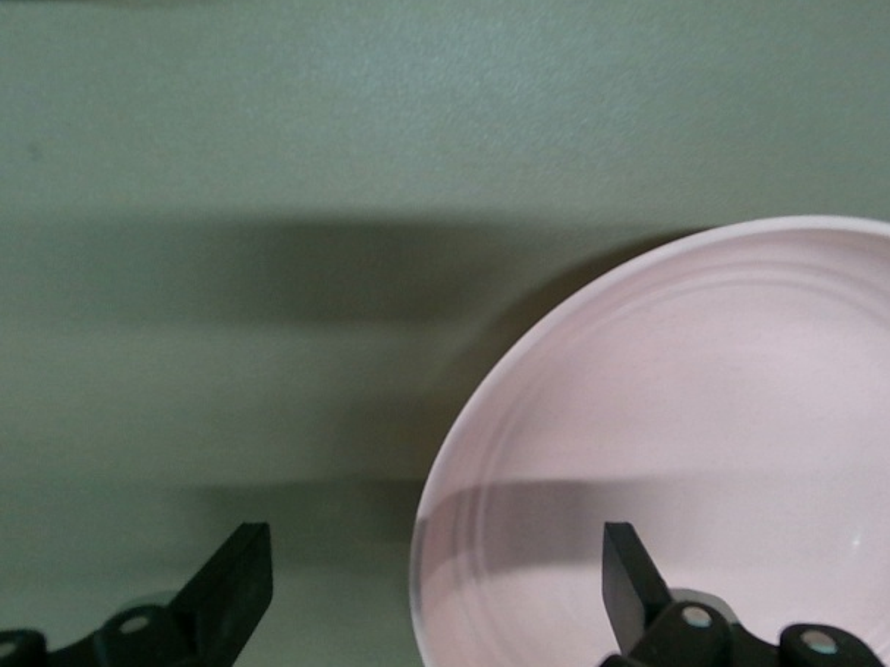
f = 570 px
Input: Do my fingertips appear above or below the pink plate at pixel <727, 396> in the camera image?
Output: In the camera image, the fingertips are below the pink plate at pixel <727, 396>.
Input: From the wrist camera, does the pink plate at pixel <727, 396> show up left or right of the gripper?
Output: Right for the pink plate at pixel <727, 396>.
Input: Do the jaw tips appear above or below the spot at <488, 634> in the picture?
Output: The jaw tips appear above the spot at <488, 634> in the picture.
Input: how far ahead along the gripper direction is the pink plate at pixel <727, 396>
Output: 1.0 centimetres from the fingertips.
